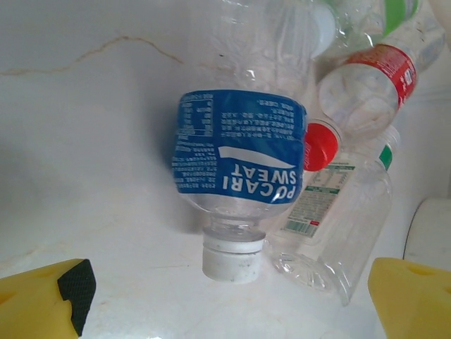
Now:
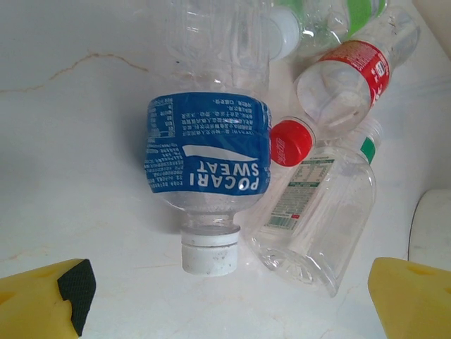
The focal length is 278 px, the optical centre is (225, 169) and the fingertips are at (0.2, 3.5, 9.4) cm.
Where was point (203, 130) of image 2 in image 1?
[244, 132]
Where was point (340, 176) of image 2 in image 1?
[360, 184]
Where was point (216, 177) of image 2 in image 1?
[252, 183]
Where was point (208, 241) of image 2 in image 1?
[235, 248]
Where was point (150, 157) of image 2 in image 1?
[180, 155]
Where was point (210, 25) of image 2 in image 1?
[258, 19]
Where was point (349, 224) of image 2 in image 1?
[365, 233]
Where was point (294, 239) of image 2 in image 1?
[312, 246]
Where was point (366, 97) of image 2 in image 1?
[393, 104]
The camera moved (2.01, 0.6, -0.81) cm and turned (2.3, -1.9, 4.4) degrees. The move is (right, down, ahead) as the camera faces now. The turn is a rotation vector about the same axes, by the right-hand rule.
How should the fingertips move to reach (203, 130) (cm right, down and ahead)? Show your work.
Match in image 1: (244, 132)
Lens distortion: small
With the camera's turn undone = (244, 132) rotated by (-2.3, 1.9, -4.4) degrees = (251, 142)
Disparity in x = 251 − 203 = 48 px
Pixels from centre = 251 − 225 = 26 px
Depth = (focal length × move right − pixels from centre × move ahead) / disparity = (278 × 2.01 − 26 × (-0.81)) / 48 = (558.78 − (-21.06)) / 48 = 579.84 / 48 = 12.1 cm
Right of the camera = (x − centre x) × depth / focal length = (203 − 225) × 12.1 / 278 = -1.0 cm
Down from the camera = (y − centre y) × depth / focal length = (130 − 169) × 12.1 / 278 = -1.7 cm
From the fingertips = (right, down, depth) − fingertips = (-1.0, -1.7, 12.1) − (0.2, 3.5, 9.4) = (-1.2, -5.2, 2.7) cm
If I closed now, would that point be between the fingertips? no
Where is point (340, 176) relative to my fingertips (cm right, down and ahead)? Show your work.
Match in image 1: (360, 184)
Lens distortion: small
With the camera's turn undone = (360, 184) rotated by (-2.3, 1.9, -4.4) degrees = (373, 185)
Disparity in x = 373 − 340 = 33 px
Pixels from centre = 373 − 225 = 148 px
Depth = (focal length × move right − pixels from centre × move ahead) / disparity = (278 × 2.01 − 148 × (-0.81)) / 33 = (558.78 − (-119.88)) / 33 = 678.66 / 33 = 20.6 cm
Right of the camera = (x − centre x) × depth / focal length = (340 − 225) × 20.6 / 278 = 8.5 cm
Down from the camera = (y − centre y) × depth / focal length = (176 − 169) × 20.6 / 278 = 0.5 cm
From the fingertips = (right, down, depth) − fingertips = (8.5, 0.5, 20.6) − (0.2, 3.5, 9.4) = (8.3, -3.0, 11.2) cm
If I closed now, would that point be between the fingertips? no
